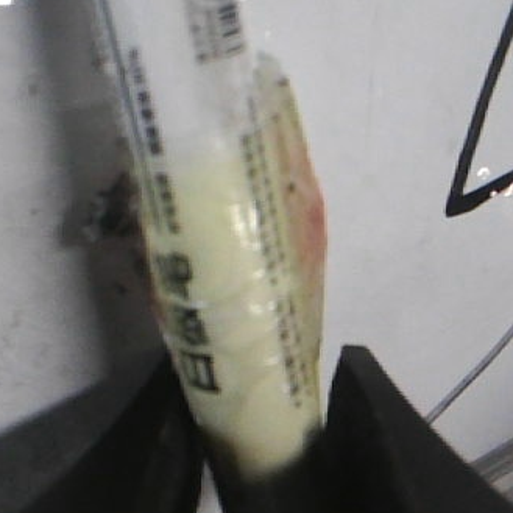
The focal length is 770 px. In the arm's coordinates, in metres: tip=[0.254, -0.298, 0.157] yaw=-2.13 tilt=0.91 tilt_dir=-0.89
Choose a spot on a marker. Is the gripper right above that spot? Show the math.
Marker: pixel (219, 228)
Going straight down, the gripper lands at: (263, 399)
Error right in the image ≈ -0.022 m
Error up in the image ≈ 0.009 m
Image right, in the arm's axes = (cos(yaw), sin(yaw)) = (cos(-2.13), sin(-2.13)) = (-0.531, -0.848)
Image up, in the arm's axes = (-sin(yaw), cos(yaw)) = (0.848, -0.531)
Move = error right · image right + error up · image up = -0.022 · (-0.531, -0.848) + 0.009 · (0.848, -0.531) = (0.019, 0.014) m
New position = tip + move = (0.254, -0.298) + (0.019, 0.014) = (0.273, -0.284) m
Length of the move = √(0.019² + 0.014²) = 0.024 m
Lined up (within 0.02 m)? 0.024 ≥ 0.02, so no
